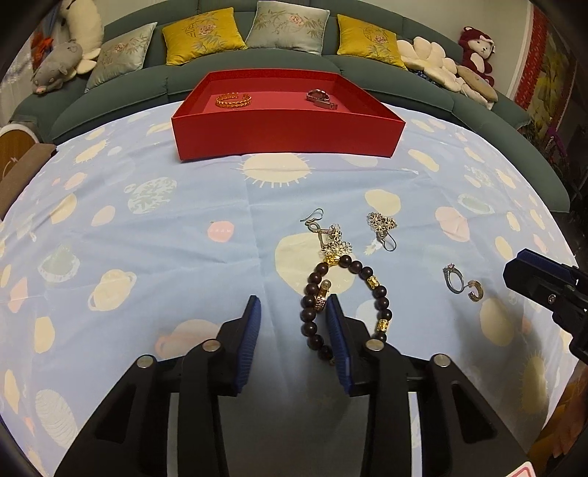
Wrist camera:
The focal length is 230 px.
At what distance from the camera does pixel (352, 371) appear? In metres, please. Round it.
Estimated at 0.07 metres.
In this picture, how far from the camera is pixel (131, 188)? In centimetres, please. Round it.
Approximately 18 centimetres.
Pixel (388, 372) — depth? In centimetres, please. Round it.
It's about 6 centimetres away.
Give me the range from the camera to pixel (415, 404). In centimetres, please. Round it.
9 centimetres, roughly.
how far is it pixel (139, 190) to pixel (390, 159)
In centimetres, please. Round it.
~27 centimetres
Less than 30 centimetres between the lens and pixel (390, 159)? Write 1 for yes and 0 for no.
1
